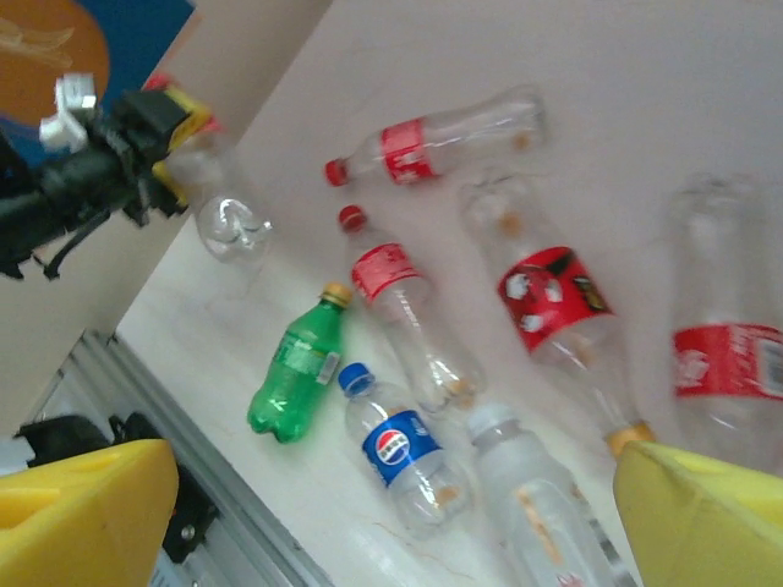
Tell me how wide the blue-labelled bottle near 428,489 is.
Approximately 5.2 centimetres
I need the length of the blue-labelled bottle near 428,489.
Approximately 15.3 centimetres
